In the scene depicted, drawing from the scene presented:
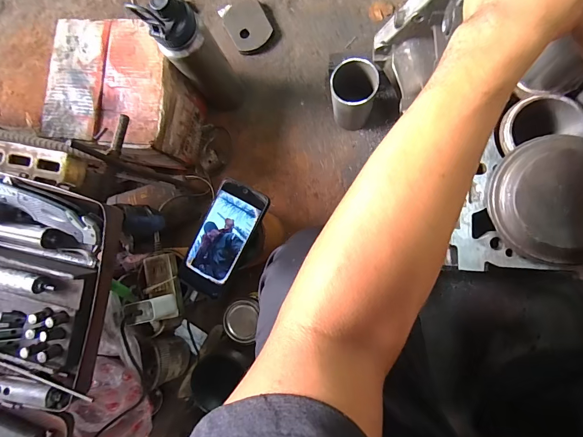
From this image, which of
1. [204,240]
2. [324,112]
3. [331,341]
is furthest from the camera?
[324,112]

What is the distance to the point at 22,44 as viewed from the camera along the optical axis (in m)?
0.788

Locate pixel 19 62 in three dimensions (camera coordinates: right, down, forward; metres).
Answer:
(-0.648, -0.371, 0.789)

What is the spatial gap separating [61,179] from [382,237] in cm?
35.4

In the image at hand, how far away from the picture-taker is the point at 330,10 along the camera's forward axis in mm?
687

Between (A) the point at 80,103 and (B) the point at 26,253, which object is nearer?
(B) the point at 26,253

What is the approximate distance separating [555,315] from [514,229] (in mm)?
322

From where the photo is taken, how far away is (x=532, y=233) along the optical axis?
33.1cm

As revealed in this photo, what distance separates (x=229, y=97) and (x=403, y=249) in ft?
1.902

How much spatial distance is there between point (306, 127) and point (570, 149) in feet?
1.459

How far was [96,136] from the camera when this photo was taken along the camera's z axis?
1.846ft

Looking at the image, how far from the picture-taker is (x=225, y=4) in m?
0.715

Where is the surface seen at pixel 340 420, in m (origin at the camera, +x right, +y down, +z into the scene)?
(0.022, 0.091, 0.149)

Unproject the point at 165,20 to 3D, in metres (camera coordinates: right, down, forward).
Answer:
(-0.172, -0.271, 0.453)

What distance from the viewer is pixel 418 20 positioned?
0.468 meters

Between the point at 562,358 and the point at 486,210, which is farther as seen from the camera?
the point at 562,358

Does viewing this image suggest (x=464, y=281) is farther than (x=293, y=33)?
No

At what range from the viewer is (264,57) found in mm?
705

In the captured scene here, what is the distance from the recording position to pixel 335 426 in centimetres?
14.6

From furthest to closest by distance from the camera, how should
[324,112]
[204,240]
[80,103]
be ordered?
[324,112], [80,103], [204,240]

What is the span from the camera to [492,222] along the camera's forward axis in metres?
0.352

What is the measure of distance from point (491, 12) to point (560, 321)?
1.763 ft

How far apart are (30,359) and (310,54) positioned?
26.22 inches
